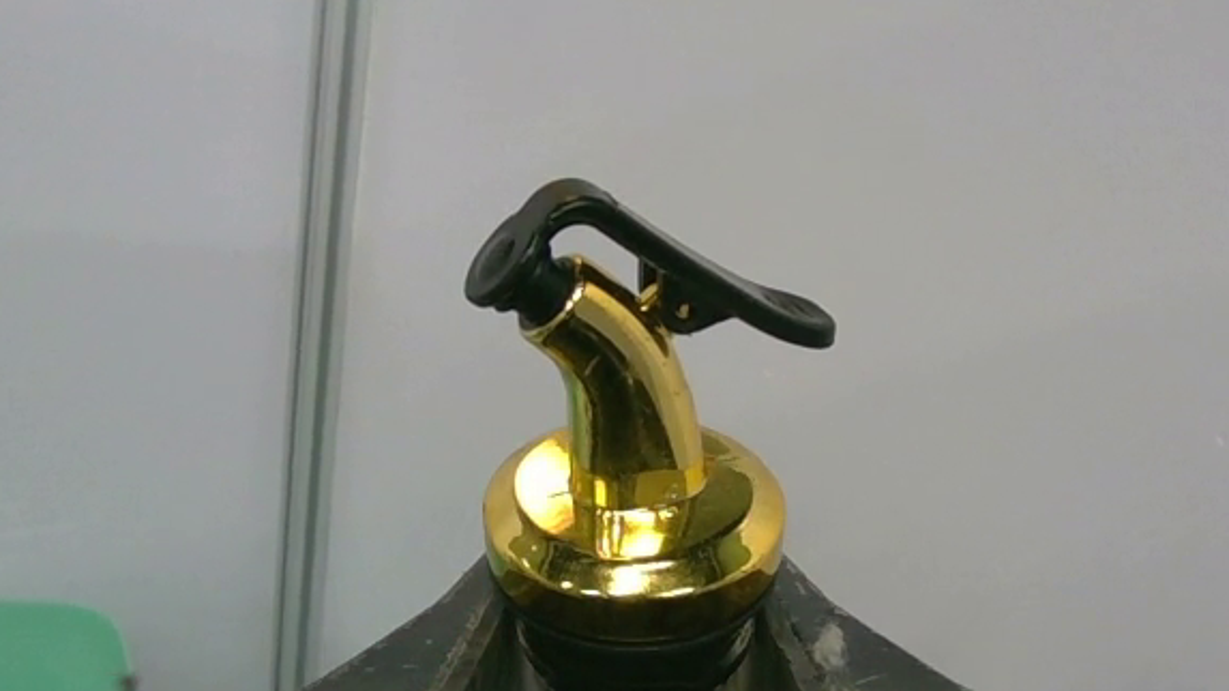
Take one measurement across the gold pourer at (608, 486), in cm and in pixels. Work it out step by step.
Actual size ≈ 4.3 cm
Opposite edges: (573, 638), (666, 236)
Size in the image = √((666 - 573)² + (638 - 236)²) = 413 px
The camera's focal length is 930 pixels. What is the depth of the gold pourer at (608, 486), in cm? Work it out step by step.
Distance from the camera = focal length × actual size / size in the image = 930 × 4.3 / 413 = 9.7 cm
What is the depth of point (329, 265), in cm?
70.2
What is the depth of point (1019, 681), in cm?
34.9
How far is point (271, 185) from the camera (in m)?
0.671
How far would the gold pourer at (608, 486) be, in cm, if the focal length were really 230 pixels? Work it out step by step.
Distance from the camera = focal length × actual size / size in the image = 230 × 4.3 / 413 = 2.4 cm
